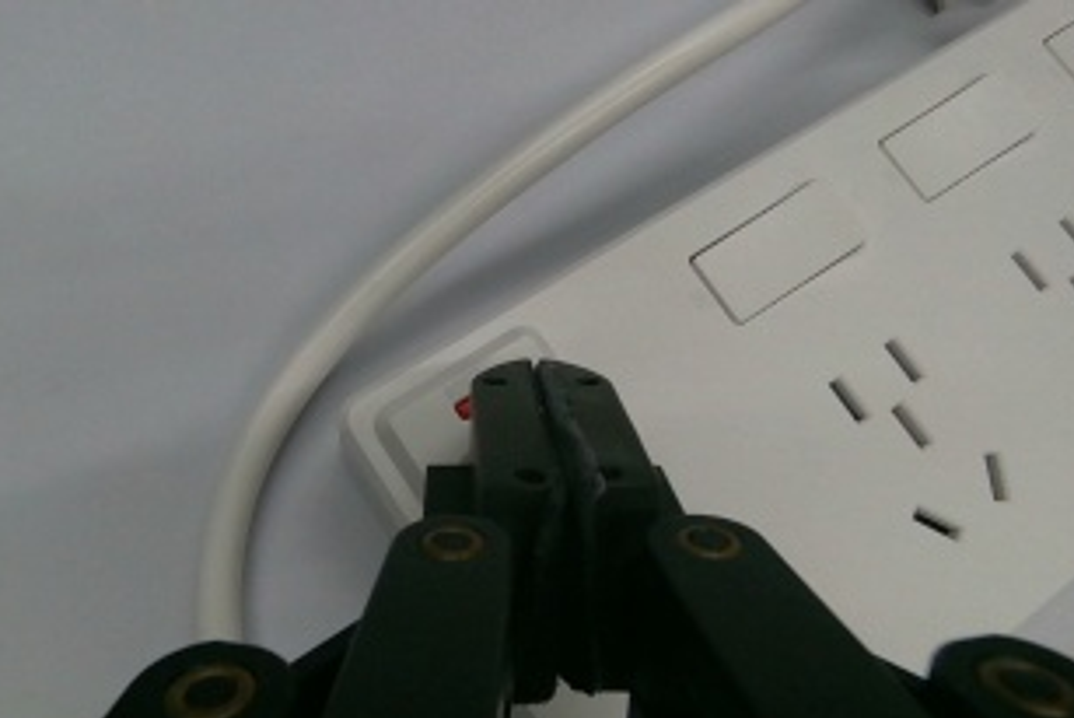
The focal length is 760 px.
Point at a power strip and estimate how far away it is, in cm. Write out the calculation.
Pixel: (900, 337)
Edges: (751, 167), (1016, 624)
Apparent size = √((1016 - 751)² + (624 - 167)²) = 528 px
True size ≈ 8.4 cm
Distance = focal length · true size / apparent size = 760 · 8.4 / 528 = 12.1 cm
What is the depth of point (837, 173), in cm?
12.9
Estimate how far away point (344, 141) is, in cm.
15.0
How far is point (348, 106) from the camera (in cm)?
15.2
